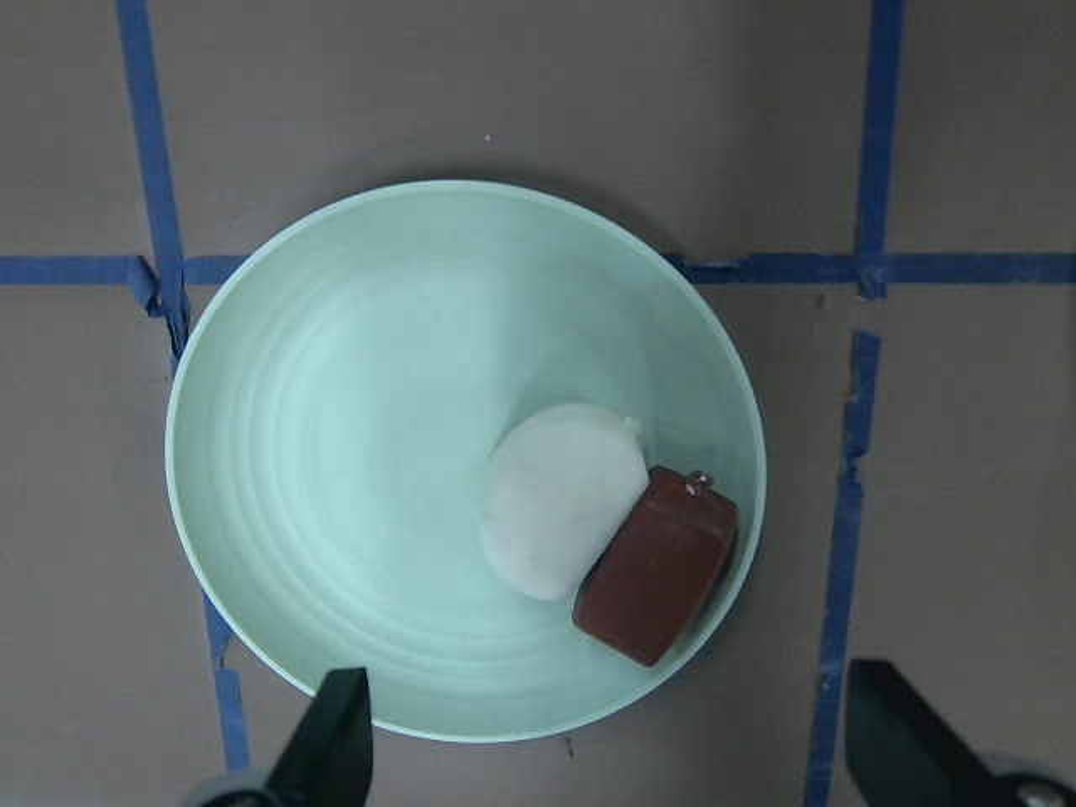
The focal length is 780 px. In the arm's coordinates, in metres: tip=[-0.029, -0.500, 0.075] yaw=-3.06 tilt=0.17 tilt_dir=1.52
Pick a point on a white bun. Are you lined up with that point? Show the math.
White bun: pixel (555, 496)
Where the gripper would land: (588, 501)
Error right in the image ~ -0.011 m
Error up in the image ~ 0.001 m
Image right, in the arm's axes = (cos(yaw), sin(yaw)) = (cos(-3.06), sin(-3.06)) = (-0.997, -0.082)
Image up, in the arm's axes = (-sin(yaw), cos(yaw)) = (0.082, -0.997)
Move = error right * image right + error up * image up = -0.011 * (-0.997, -0.082) + 0.001 * (0.082, -0.997) = (0.011, 0.000) m
Goal = tip + move = (-0.029, -0.500) + (0.011, 0.000) = (-0.018, -0.500) m
Length of the move = sqrt(0.011**2 + 0.000**2) = 0.011 m
Lined up (within 0.02 m)? 0.011 < 0.02, so yes
